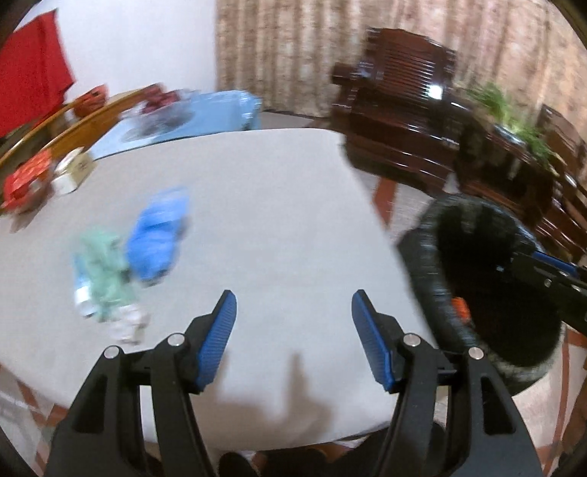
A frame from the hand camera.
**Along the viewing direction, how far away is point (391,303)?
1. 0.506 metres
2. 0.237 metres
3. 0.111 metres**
2

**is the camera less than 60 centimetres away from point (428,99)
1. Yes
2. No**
2

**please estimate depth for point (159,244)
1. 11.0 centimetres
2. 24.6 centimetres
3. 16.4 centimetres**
2

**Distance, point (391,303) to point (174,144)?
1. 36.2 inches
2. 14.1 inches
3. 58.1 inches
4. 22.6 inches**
4

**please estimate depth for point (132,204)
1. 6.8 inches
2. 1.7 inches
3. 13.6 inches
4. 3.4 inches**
3

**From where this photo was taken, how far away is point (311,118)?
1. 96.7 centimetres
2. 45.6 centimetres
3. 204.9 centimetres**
3

